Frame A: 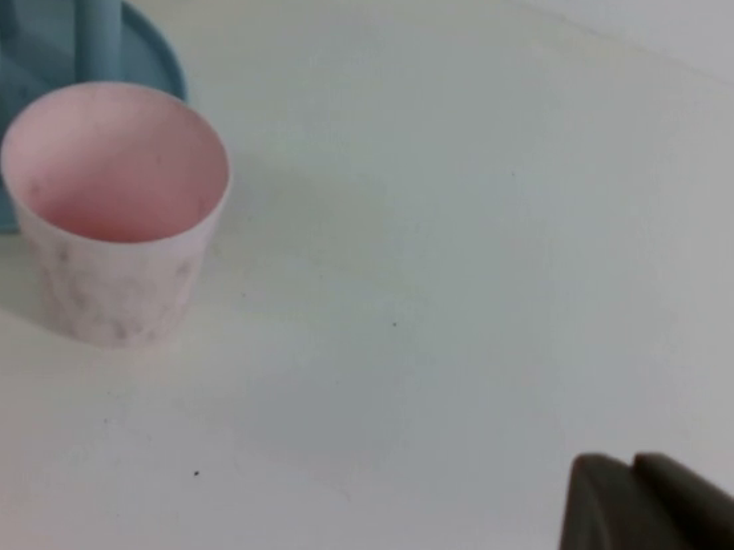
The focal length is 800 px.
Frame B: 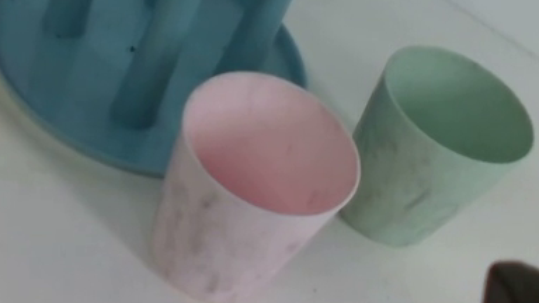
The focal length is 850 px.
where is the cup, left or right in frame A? left
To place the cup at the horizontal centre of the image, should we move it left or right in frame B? left
